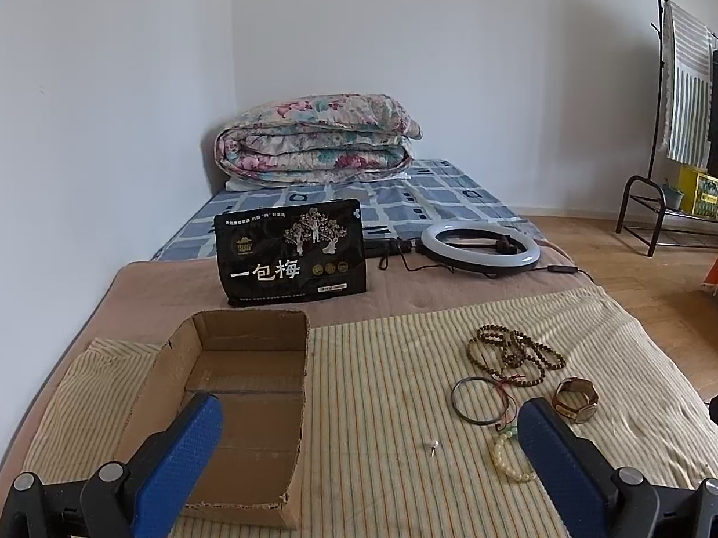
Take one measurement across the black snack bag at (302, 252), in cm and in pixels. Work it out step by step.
True size ~ 23.5 cm
Edge pixels: (217, 262), (363, 246)
Size in pixels = sqrt((363 - 217)**2 + (262 - 246)**2) = 147 px
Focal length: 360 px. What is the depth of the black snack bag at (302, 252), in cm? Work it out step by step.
Distance from the camera = focal length * true size / size in pixels = 360 * 23.5 / 147 = 57.6 cm
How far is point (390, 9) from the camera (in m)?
1.28
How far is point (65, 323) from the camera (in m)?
0.46
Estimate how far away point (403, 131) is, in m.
1.15
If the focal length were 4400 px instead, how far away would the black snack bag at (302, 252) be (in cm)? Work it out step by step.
Distance from the camera = focal length * true size / size in pixels = 4400 * 23.5 / 147 = 703.4 cm
